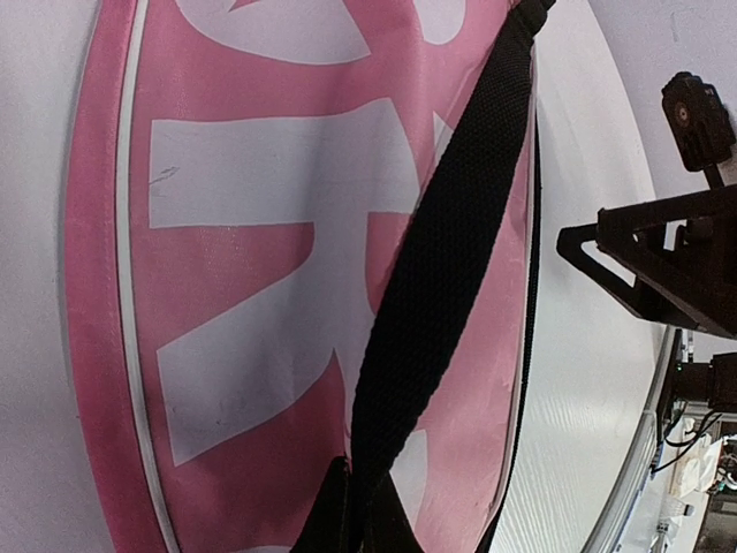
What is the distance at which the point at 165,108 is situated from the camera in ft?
0.325

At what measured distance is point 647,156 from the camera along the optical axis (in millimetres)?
486

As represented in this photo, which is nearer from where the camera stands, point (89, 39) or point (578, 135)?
point (89, 39)

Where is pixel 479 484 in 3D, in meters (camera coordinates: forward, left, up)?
(0.172, -0.062, -0.109)

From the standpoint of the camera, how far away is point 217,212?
10.8 cm

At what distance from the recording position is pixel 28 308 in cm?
7.6

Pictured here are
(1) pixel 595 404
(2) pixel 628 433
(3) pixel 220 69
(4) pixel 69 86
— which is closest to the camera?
(4) pixel 69 86

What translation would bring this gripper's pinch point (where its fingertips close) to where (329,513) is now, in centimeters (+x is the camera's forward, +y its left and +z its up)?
(-2.6, 0.5, 0.5)

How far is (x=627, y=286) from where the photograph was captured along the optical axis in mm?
196

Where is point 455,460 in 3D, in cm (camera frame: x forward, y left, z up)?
(16.3, -4.5, -8.8)

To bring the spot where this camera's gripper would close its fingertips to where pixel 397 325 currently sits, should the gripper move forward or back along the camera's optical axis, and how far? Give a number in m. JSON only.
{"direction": "forward", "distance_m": 0.030}

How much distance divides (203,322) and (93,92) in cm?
7.4

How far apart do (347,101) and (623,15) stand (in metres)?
0.583

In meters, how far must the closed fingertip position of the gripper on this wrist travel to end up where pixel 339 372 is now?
0.038

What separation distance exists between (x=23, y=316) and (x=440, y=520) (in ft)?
0.600

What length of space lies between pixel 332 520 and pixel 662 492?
3.024ft

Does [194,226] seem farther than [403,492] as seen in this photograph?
No

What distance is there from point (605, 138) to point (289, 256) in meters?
0.372

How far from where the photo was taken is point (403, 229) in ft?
0.449

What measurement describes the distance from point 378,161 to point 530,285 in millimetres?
122

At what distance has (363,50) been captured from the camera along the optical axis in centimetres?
13.9

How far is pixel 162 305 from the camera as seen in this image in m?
0.098

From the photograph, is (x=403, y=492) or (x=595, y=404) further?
(x=595, y=404)

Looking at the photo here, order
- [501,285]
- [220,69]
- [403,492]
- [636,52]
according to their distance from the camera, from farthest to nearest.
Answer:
[636,52] > [501,285] > [403,492] > [220,69]

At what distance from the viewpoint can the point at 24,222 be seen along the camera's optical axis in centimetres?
7.6

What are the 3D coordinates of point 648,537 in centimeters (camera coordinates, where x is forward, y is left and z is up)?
(52.8, -61.2, -56.2)

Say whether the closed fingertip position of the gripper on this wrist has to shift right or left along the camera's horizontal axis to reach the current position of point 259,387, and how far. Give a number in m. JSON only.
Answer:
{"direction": "left", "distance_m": 0.029}
